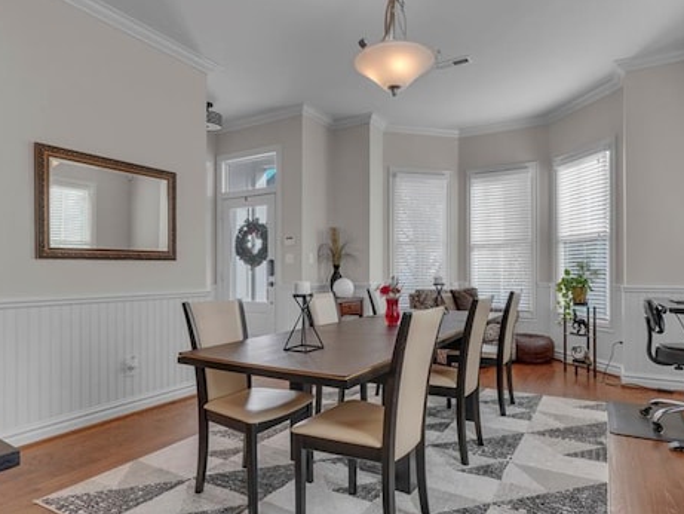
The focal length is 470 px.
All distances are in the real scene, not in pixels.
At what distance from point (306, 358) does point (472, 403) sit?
141 centimetres

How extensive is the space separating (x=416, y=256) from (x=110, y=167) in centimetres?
380

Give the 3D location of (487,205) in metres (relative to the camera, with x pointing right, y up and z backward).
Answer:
(1.91, 0.67, -6.08)

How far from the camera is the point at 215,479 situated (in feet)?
7.92

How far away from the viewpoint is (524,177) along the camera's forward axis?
19.2ft

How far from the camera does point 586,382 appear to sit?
172 inches

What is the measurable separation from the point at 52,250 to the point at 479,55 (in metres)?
3.71

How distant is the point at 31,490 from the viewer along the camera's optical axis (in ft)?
7.72

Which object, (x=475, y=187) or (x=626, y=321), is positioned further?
(x=475, y=187)

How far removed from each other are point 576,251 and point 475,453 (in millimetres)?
3478

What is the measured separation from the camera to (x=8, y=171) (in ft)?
9.72

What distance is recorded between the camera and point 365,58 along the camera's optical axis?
2748 millimetres

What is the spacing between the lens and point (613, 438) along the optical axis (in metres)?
2.91

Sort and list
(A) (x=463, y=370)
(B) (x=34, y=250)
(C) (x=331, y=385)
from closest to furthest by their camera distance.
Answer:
(C) (x=331, y=385), (A) (x=463, y=370), (B) (x=34, y=250)

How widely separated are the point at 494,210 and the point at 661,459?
152 inches

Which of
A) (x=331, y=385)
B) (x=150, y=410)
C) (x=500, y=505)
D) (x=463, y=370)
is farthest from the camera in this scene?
(x=150, y=410)

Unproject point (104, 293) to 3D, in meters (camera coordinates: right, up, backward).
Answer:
(-1.73, -0.27, -3.48)

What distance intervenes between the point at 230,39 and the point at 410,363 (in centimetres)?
325

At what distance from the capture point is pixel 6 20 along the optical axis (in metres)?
2.98

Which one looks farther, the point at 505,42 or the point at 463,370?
the point at 505,42

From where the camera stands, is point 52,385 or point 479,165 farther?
point 479,165

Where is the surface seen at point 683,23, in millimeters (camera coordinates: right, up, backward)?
(2620, 1788, -3560)

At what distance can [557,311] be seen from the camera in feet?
18.1
